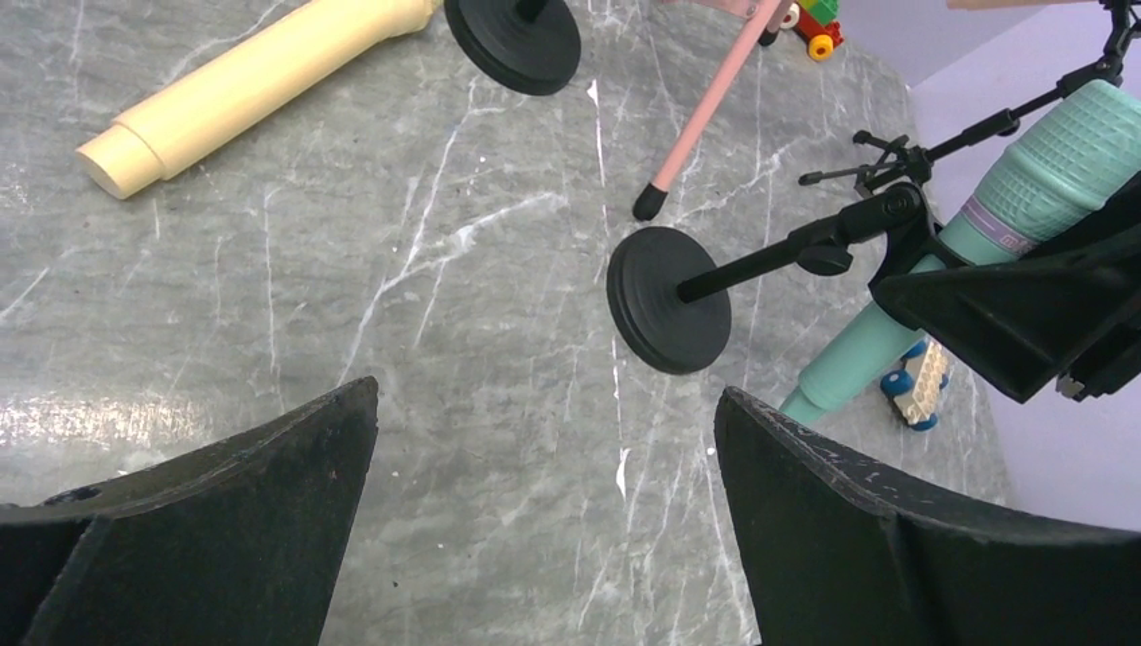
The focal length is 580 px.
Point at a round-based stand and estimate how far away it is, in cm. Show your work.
Pixel: (676, 333)
Endpoints: (640, 231), (697, 370)
Span in pixels = √((697 - 640)² + (370 - 231)²) = 150 px
Physical span ≈ 11.2 cm
Distance = focal length × physical span / span in pixels = 580 × 11.2 / 150 = 43.3 cm
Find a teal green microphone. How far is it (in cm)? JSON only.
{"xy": [1059, 171], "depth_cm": 24.0}
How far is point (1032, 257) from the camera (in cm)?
26.3
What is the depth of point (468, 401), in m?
0.334
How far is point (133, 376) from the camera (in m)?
0.249
